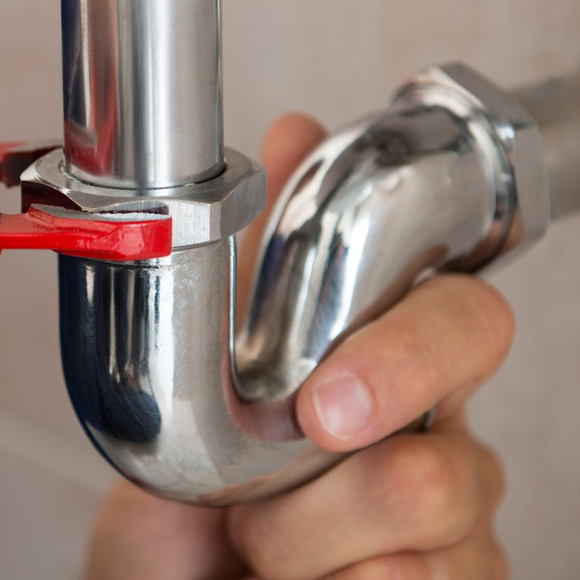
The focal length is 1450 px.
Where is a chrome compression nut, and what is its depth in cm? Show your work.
Location: (180, 201)
Opposite edges: (22, 188), (264, 203)
Size in the image = sqrt((264 - 22)^2 + (203 - 188)^2) = 242 px
Physical size: about 4.6 cm
Distance = focal length * physical size / size in the image = 1450 * 4.6 / 242 = 27.6 cm
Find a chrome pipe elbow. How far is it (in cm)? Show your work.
Location: (300, 289)
Opposite edges: (87, 431), (518, 111)
Size in the image = sqrt((518 - 87)^2 + (431 - 111)^2) = 537 px
Physical size: about 12.2 cm
Distance = focal length * physical size / size in the image = 1450 * 12.2 / 537 = 32.9 cm
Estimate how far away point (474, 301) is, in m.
0.364
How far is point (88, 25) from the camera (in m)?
0.270
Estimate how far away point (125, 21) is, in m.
0.265
